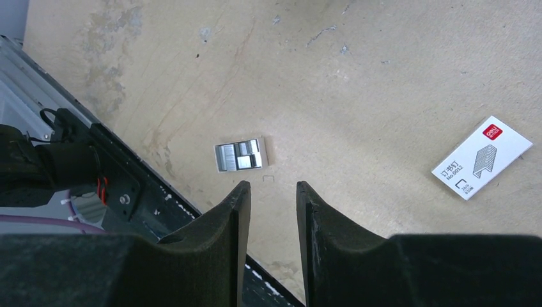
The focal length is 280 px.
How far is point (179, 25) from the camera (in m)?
0.307
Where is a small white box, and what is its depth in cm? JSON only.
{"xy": [493, 146], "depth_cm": 18.6}
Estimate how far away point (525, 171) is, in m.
0.193
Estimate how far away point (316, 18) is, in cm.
24.1
